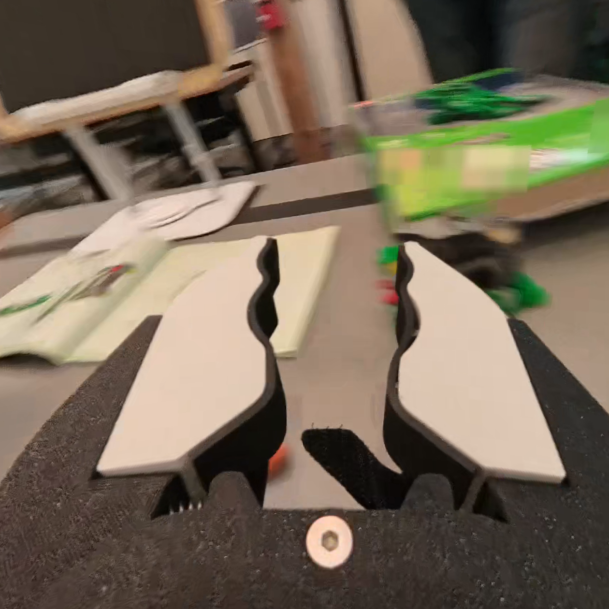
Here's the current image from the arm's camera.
Which one is deeper in the image, point (208, 341) or point (353, 147)?
=> The more distant is point (353, 147).
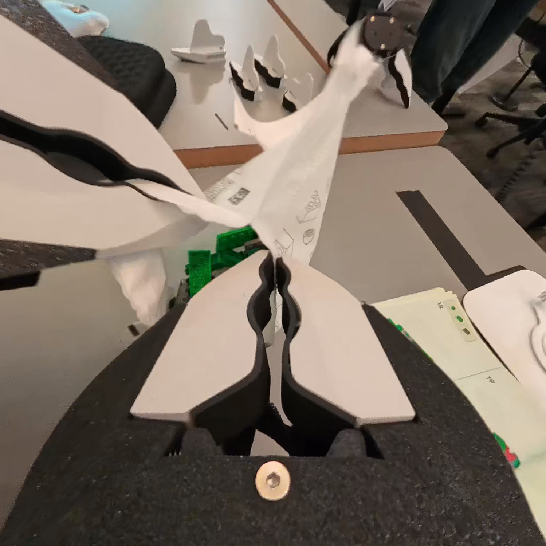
Which one is deeper in the image, point (40, 149) or point (2, 488)?
=> The more distant is point (2, 488).
